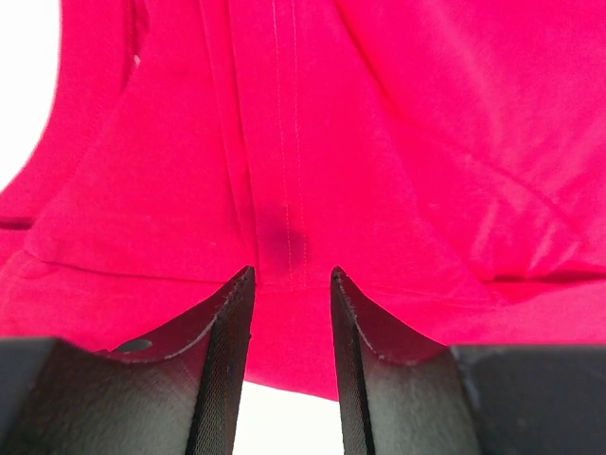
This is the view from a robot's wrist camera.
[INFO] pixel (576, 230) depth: 185 mm
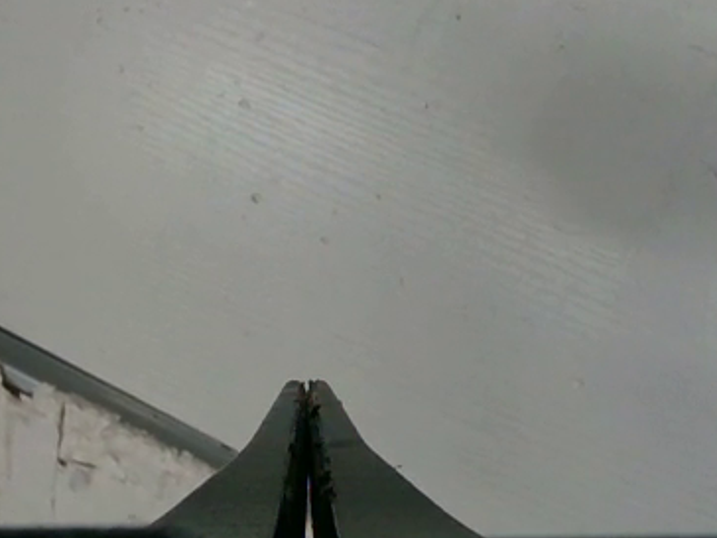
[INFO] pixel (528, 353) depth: 274 mm
